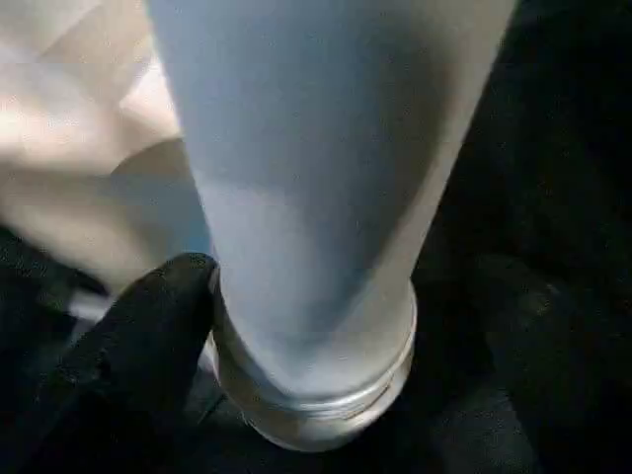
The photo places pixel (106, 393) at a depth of 6.1 cm.
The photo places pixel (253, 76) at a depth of 4.4 cm.
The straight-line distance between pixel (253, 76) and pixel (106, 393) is 5.3 cm.
